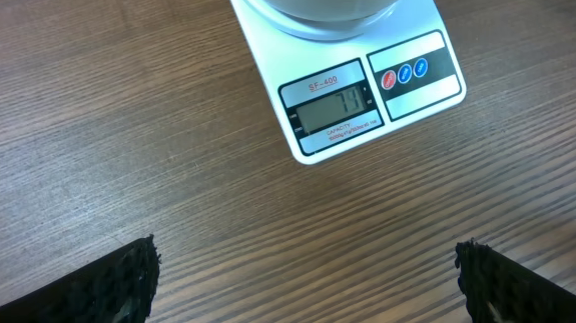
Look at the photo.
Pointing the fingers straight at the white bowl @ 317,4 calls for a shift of 0 centimetres to the right and 6 centimetres up.
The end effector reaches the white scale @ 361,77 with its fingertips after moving 3 centimetres to the right, 1 centimetre up and 17 centimetres forward.
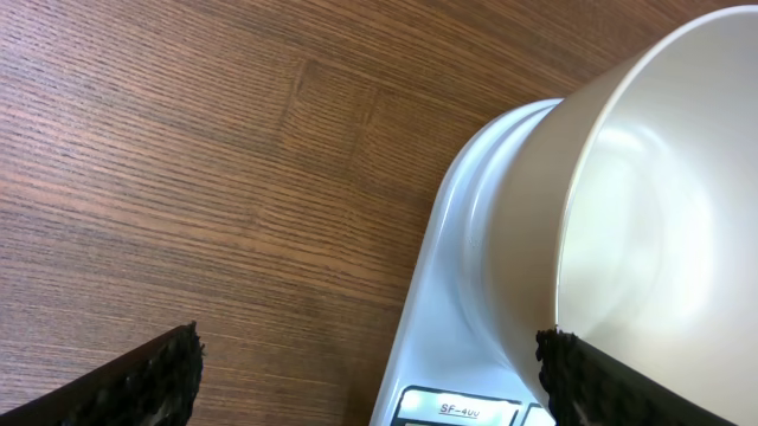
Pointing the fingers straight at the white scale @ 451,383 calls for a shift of 4 centimetres to the right and 8 centimetres down.
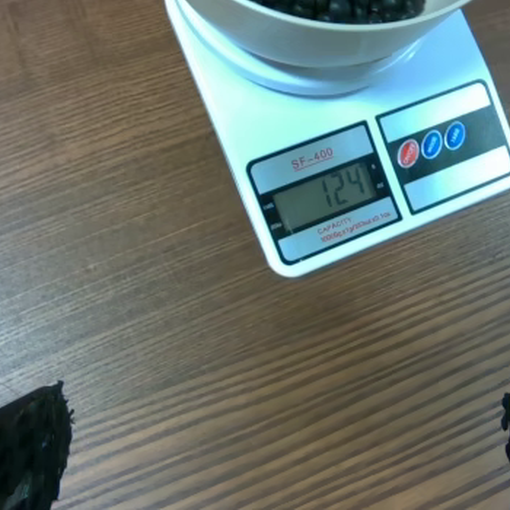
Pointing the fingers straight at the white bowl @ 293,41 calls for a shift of 0 centimetres to the left and 6 centimetres up.
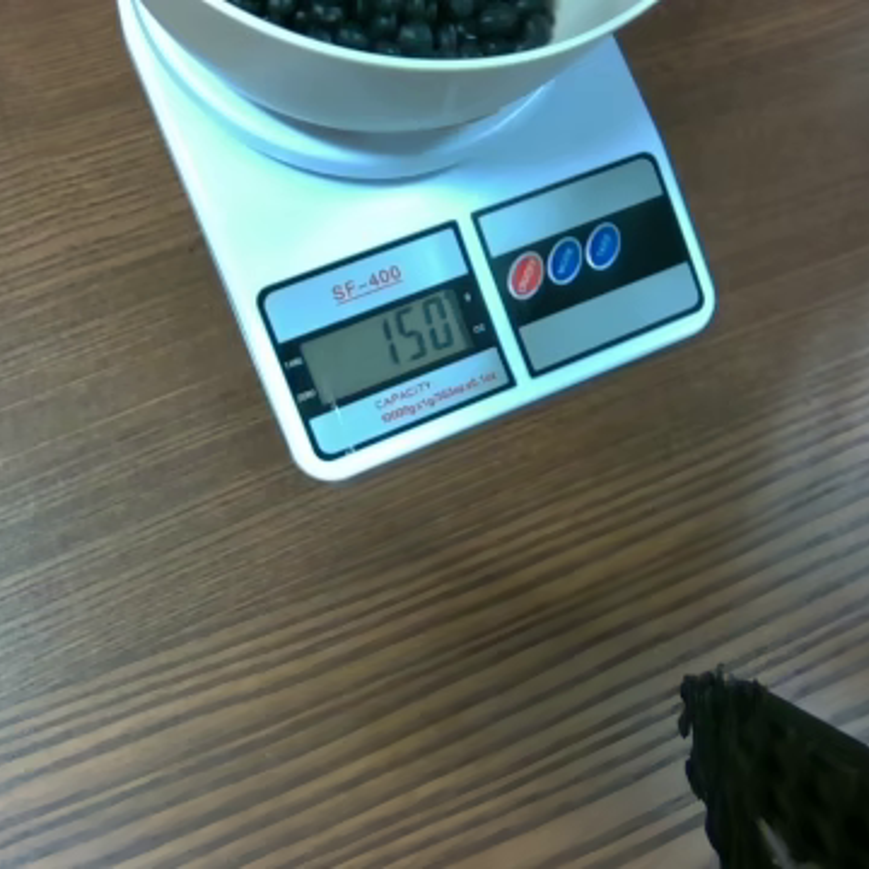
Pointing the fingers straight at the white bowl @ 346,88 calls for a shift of 0 centimetres to the right and 7 centimetres up.
